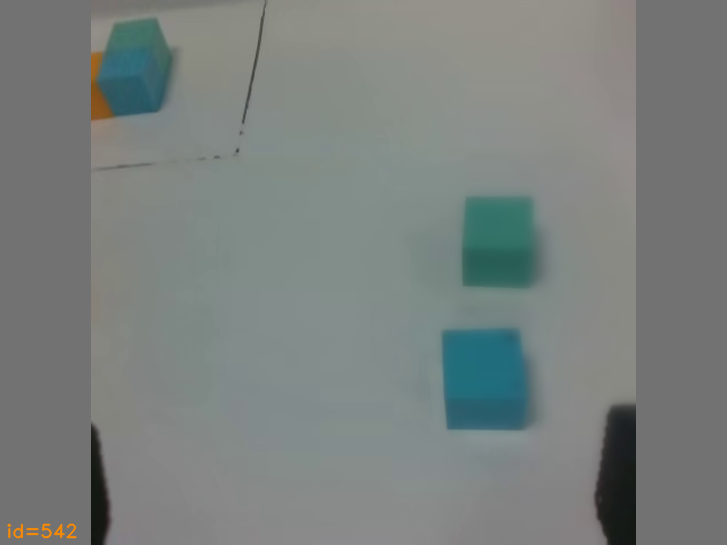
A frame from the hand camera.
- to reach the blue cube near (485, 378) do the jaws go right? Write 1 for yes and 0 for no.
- 1
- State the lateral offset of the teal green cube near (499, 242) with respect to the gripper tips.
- Right 10.6 centimeters
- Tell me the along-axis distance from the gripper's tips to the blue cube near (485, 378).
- 20.0 centimeters
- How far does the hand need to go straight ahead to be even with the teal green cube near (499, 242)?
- 26.8 centimeters
